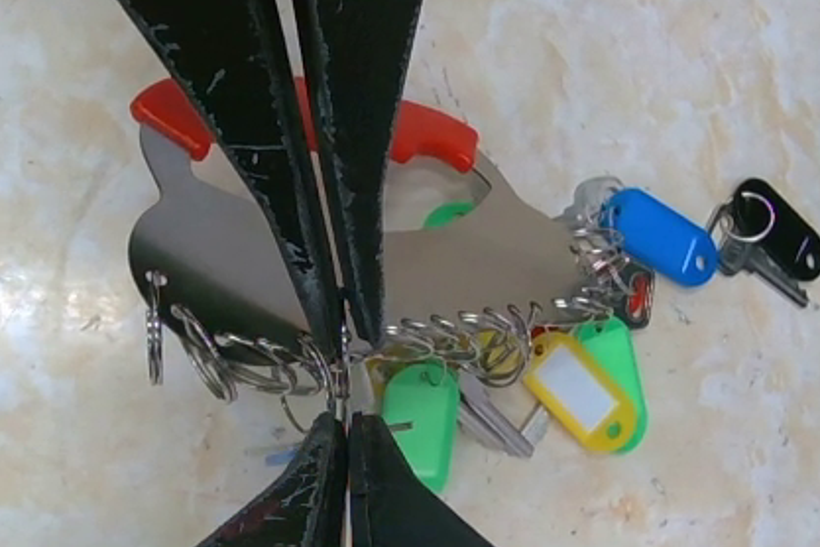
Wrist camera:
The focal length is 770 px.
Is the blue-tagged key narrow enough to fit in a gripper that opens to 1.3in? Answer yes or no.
yes
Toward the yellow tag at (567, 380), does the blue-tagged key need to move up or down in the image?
down
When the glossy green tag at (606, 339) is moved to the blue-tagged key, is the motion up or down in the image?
up
